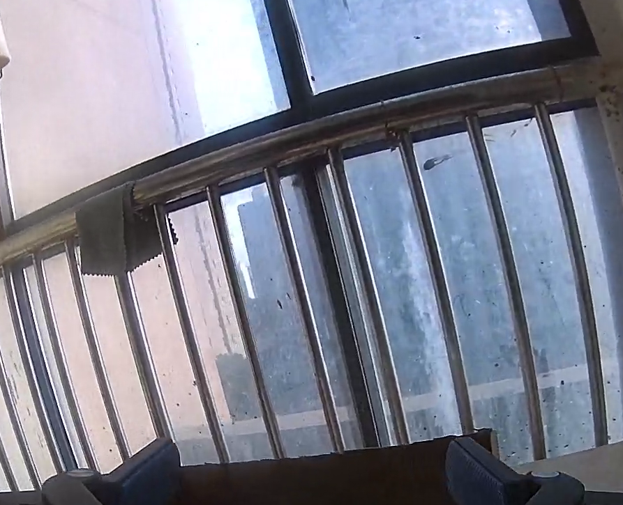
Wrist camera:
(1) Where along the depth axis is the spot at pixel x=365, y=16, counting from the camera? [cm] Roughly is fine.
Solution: Approx. 137 centimetres.
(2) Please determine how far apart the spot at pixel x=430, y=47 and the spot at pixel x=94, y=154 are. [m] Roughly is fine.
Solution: Approx. 1.15 metres.
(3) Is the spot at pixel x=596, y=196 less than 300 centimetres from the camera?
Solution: Yes.
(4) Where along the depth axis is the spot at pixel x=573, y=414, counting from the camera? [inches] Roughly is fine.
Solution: Approx. 46 inches.
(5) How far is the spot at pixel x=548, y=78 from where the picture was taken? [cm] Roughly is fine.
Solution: Approx. 108 centimetres.
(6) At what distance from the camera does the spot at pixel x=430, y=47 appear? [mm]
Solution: Approx. 1320 millimetres.
